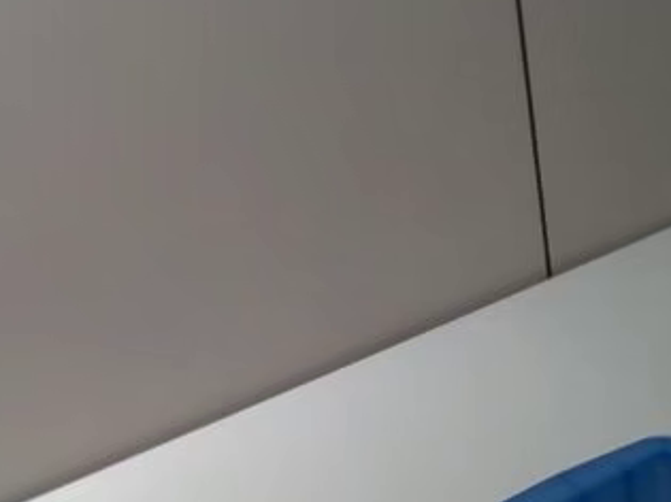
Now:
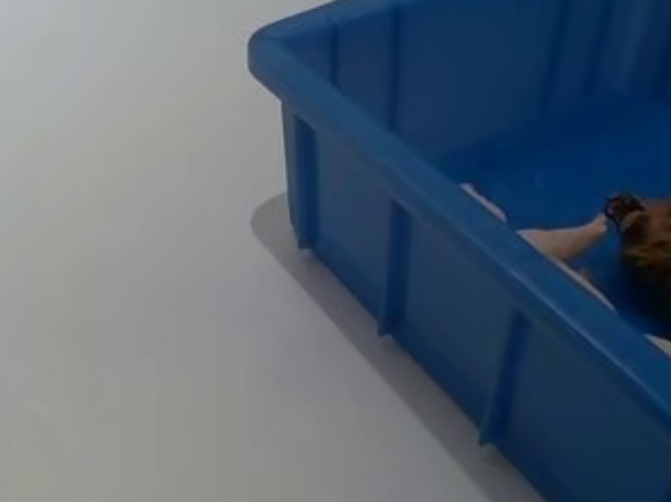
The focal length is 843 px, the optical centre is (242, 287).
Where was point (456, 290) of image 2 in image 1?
out of view
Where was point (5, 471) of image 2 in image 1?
out of view
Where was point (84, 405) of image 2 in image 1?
out of view
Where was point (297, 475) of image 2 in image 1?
out of view
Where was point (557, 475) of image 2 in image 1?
out of view
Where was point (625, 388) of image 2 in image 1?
out of view
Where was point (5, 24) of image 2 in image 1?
out of view
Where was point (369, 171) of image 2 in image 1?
out of view
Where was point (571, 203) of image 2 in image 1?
out of view
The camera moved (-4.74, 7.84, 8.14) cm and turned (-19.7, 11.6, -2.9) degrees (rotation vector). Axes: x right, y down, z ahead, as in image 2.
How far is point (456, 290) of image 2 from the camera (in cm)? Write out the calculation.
In image 1: out of view, so can't triangulate
Depth by eye ~ 19.9 cm
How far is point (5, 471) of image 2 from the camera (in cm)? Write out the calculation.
In image 1: out of view, so can't triangulate
Depth by eye ~ 22.3 cm
